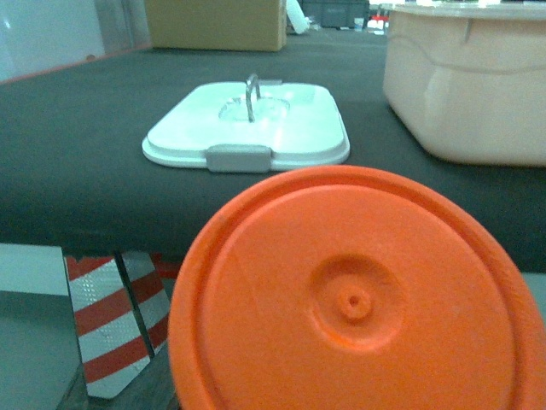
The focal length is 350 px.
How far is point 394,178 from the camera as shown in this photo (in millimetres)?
72

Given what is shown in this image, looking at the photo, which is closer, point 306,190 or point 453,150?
point 306,190

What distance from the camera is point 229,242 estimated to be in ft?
0.238

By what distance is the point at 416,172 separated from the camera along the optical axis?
35.3 centimetres

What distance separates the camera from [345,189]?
0.239 feet

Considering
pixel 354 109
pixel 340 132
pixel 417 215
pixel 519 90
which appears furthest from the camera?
pixel 354 109

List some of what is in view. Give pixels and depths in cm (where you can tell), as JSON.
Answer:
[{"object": "orange-red round capacitor", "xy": [354, 299], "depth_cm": 7.3}, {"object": "brown carton", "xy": [214, 24]}]

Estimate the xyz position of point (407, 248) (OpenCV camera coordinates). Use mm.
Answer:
(27, 8, 72)

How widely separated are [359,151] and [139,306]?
2.020 ft

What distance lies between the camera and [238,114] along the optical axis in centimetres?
47.9

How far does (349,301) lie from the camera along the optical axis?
0.073 meters

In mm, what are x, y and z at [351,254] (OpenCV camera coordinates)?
(15, 9, 73)

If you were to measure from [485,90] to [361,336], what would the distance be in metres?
0.318

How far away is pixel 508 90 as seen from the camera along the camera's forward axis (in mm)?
303

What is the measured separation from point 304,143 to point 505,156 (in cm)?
20.6

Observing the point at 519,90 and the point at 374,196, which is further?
the point at 519,90

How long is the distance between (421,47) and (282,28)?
1024 mm

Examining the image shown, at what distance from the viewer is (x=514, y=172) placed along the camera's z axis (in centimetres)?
35.3
